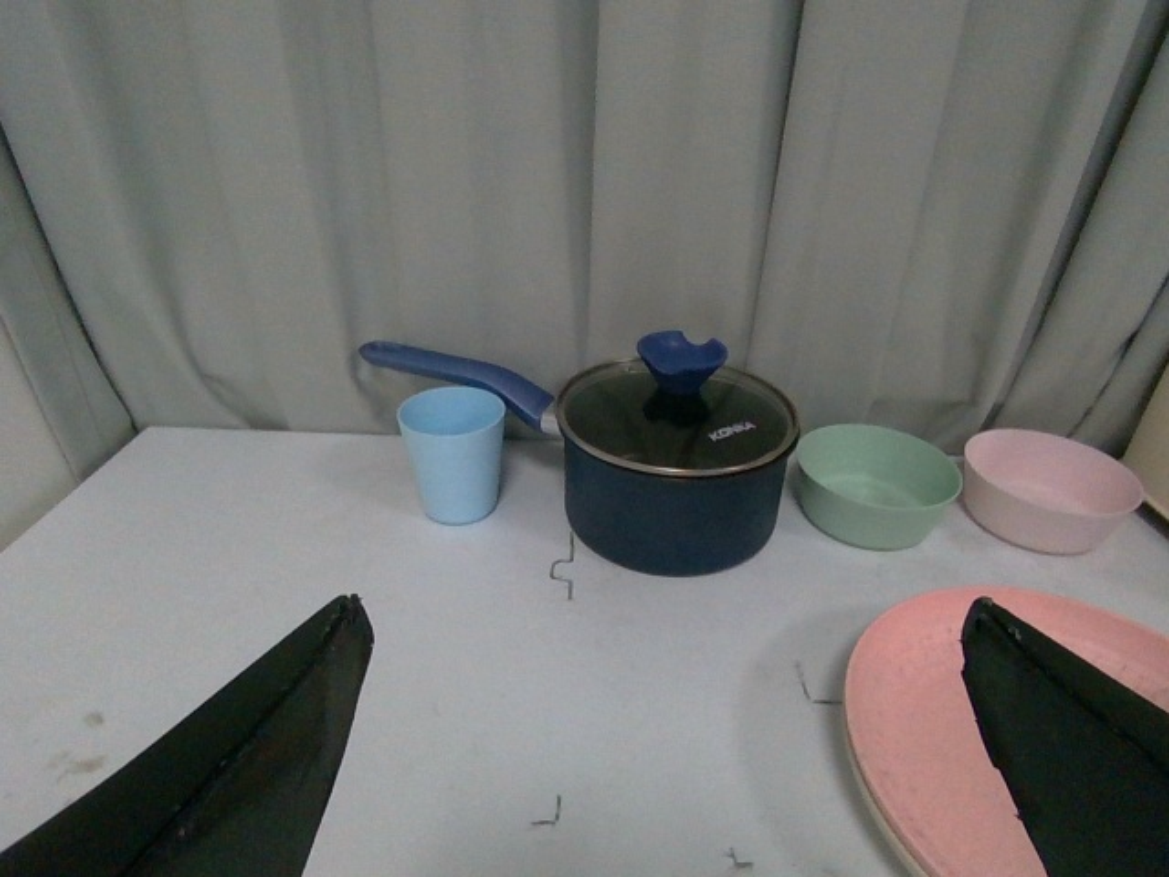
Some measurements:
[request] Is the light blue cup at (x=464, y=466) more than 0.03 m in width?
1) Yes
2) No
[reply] 1
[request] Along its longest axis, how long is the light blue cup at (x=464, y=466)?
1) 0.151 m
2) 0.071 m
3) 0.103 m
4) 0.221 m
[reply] 3
